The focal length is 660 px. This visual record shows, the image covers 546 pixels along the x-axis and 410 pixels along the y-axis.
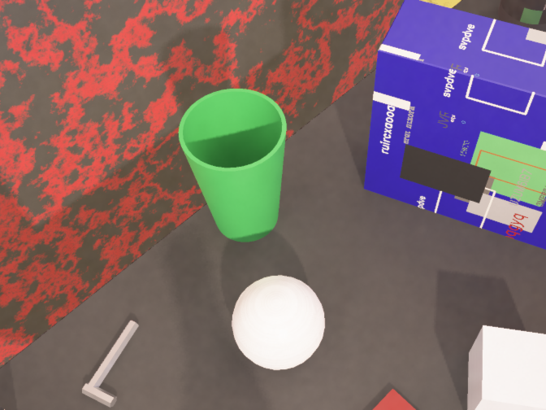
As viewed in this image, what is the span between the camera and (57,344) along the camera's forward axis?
510mm

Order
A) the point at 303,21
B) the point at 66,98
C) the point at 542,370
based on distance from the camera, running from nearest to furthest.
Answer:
the point at 542,370
the point at 66,98
the point at 303,21

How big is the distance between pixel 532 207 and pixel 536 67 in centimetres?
12.1

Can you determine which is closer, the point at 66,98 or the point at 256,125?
the point at 256,125

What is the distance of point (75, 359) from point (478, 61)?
363mm

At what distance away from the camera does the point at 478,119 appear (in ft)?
1.471

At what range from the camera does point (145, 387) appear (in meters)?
0.487

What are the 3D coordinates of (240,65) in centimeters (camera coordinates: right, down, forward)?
(-4.3, -18.4, 86.9)

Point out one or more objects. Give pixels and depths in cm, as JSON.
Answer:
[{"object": "cup", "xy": [236, 143], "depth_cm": 53.3}, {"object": "hex key", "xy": [106, 366], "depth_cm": 49.0}, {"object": "ball", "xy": [278, 322], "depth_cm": 44.1}]

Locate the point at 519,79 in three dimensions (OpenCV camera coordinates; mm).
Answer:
(159, -81, 418)

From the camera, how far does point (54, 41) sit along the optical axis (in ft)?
2.089

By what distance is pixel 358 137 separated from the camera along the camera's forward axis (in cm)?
60.7

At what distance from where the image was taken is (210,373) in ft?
1.607

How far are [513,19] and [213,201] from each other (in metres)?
0.384

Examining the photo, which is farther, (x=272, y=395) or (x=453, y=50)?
(x=272, y=395)

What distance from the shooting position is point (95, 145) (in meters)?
0.763

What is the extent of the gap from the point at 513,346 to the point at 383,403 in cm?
9.9

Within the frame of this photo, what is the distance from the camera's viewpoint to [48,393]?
489mm
